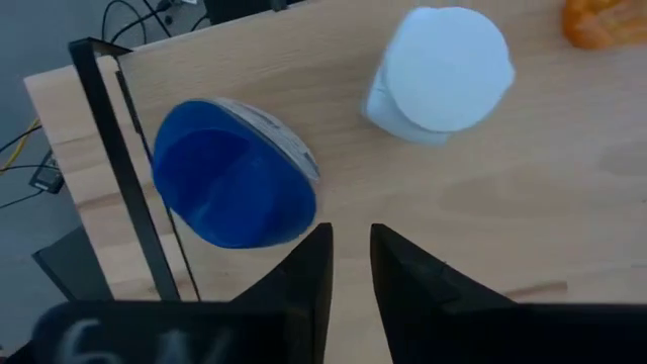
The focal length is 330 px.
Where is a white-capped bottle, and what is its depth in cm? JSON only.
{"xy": [442, 71], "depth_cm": 10.3}
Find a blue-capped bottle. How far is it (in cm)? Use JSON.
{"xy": [230, 189], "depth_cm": 11.3}
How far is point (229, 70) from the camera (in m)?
0.19
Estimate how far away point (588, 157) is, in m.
0.19
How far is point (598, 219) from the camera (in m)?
0.20
